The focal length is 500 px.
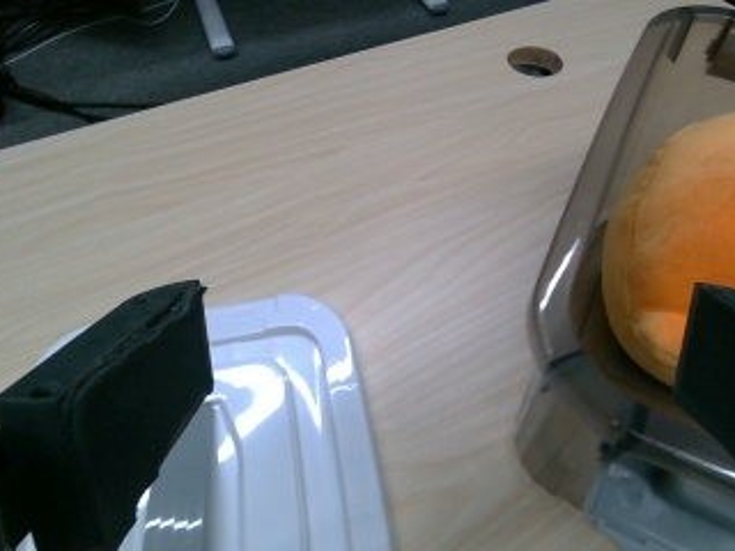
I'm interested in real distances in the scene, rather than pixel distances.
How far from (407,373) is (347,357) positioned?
3.3 cm

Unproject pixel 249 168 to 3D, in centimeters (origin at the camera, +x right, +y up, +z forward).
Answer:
(-8.5, 7.7, 36.5)

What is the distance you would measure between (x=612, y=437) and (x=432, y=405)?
0.450 ft

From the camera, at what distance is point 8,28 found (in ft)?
5.472

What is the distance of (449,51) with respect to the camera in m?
0.450

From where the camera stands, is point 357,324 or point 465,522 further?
point 357,324

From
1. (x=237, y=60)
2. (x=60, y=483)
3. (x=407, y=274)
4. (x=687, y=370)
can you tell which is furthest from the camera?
(x=237, y=60)

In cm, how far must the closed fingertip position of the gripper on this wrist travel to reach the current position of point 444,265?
20.1

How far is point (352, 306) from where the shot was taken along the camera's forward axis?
293 mm

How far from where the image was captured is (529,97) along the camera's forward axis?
1.336 feet

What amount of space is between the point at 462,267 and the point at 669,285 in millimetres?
126

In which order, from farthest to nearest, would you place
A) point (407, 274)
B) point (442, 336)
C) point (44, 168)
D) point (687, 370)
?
point (44, 168) > point (407, 274) > point (442, 336) > point (687, 370)

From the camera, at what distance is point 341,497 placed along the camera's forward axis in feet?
0.752

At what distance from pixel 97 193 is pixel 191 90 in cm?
127.4

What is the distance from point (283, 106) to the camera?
0.408 meters

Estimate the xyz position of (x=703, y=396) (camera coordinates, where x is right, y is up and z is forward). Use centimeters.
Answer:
(6.0, -2.1, 8.4)

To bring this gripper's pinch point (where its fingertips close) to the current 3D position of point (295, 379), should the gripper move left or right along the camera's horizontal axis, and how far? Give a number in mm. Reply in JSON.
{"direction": "left", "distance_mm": 54}

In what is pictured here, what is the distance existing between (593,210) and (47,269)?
0.314 metres

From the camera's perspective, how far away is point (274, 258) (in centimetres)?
31.6

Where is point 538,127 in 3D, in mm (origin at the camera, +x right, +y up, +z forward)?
(135, 117, 384)

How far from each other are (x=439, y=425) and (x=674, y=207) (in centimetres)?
14.8

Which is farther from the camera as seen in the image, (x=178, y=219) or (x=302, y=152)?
(x=302, y=152)

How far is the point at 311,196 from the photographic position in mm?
347

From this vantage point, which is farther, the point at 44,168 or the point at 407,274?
the point at 44,168

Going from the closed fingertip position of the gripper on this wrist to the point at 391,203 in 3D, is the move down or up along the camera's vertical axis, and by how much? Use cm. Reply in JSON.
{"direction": "up", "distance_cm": 5.1}

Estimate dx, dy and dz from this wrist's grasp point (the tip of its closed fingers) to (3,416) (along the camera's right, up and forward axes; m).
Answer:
(-0.058, -0.014, -0.052)

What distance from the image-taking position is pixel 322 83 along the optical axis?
42.5 cm
